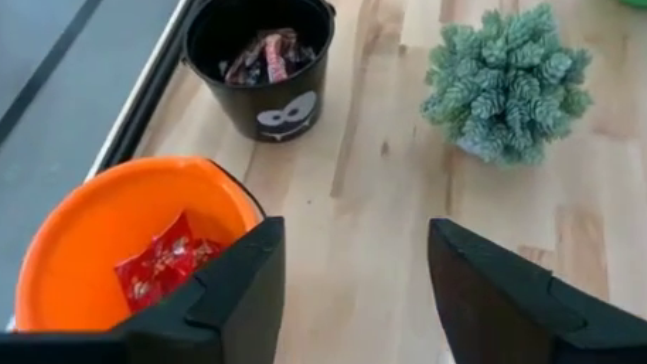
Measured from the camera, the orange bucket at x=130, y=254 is 392 mm away.
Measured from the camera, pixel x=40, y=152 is 1577 mm away.
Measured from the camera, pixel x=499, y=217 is 451 mm away.
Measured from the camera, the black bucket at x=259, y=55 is 481 mm away.
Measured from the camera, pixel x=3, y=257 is 1393 mm away.
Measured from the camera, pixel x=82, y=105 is 1662 mm away.
